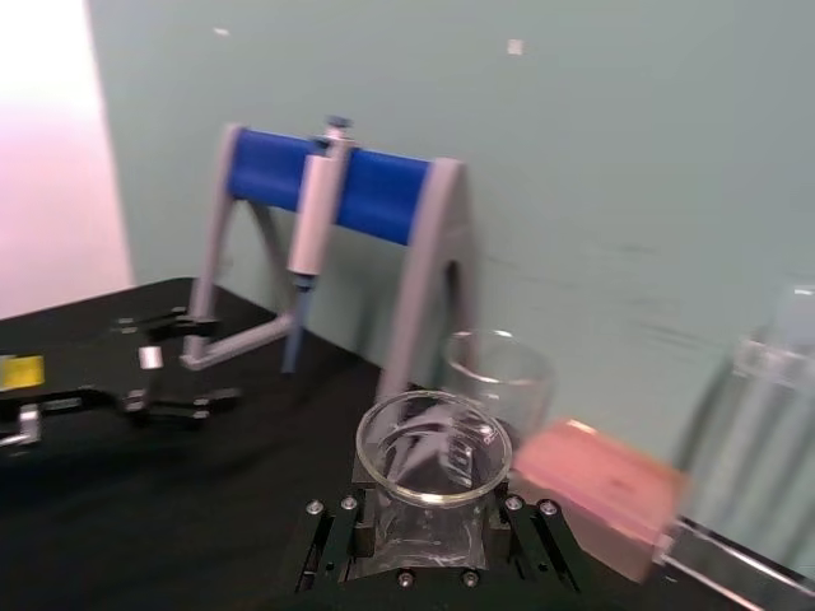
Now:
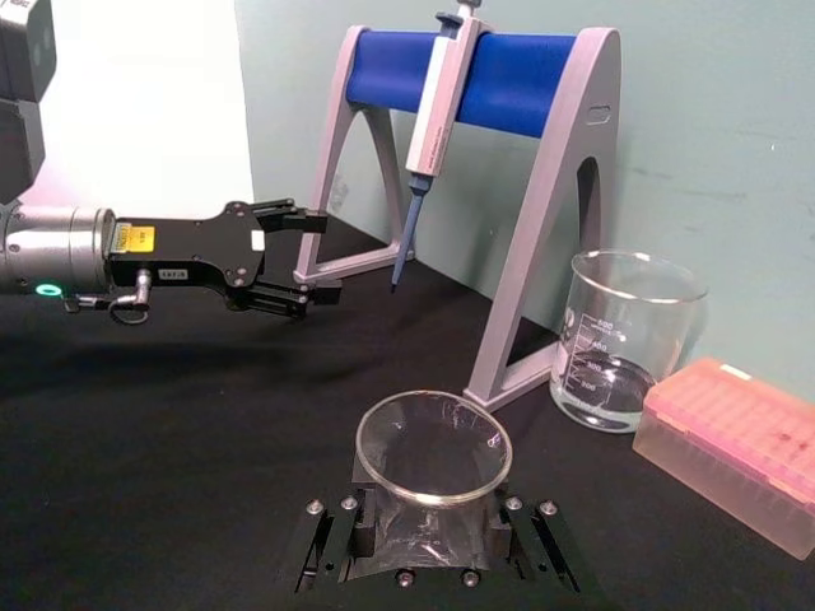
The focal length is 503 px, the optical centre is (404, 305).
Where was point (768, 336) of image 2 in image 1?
[603, 395]
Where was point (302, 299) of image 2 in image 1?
[200, 414]
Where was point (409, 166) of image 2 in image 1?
[294, 266]
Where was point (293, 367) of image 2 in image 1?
[192, 465]
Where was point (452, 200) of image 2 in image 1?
[336, 276]
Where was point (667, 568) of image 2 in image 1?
out of view
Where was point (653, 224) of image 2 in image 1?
[510, 304]
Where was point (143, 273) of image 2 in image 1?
[31, 408]
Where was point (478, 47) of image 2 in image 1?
[350, 163]
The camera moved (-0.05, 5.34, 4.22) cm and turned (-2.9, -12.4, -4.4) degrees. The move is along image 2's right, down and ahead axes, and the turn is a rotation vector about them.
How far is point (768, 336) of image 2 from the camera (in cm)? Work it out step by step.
In image 1: (603, 395)
Lens distortion: small
Without the rotation = (603, 395) rotated by (2.9, 12.4, 4.4) degrees = (733, 399)
Disparity in y = 399 - 336 = 63 px
Pixels from centre = 399 - 305 = 94 px
Depth = (focal length * move down - pixels from centre * move ahead) / disparity = (503 * 5.34 - 94 * 4.22) / 63 = (2686.02 - 396.68) / 63 = 2289.34 / 63 = 36.3 cm
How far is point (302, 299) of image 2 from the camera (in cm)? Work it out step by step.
In image 1: (200, 414)
Lens distortion: small
Without the rotation = (200, 414) rotated by (2.9, 12.4, 4.4) degrees = (313, 371)
Disparity in y = 371 - 299 = 72 px
Pixels from centre = 371 - 305 = 66 px
Depth = (focal length * move down - pixels from centre * move ahead) / disparity = (503 * 5.34 - 66 * 4.22) / 72 = (2686.02 - 278.52) / 72 = 2407.5 / 72 = 33.4 cm
